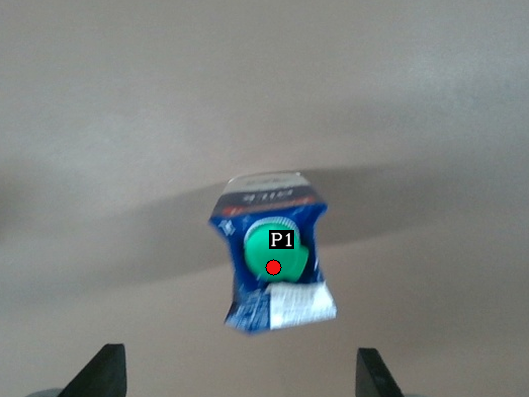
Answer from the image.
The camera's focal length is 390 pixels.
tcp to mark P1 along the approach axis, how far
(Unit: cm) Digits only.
5.4
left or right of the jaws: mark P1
right
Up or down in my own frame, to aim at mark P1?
up
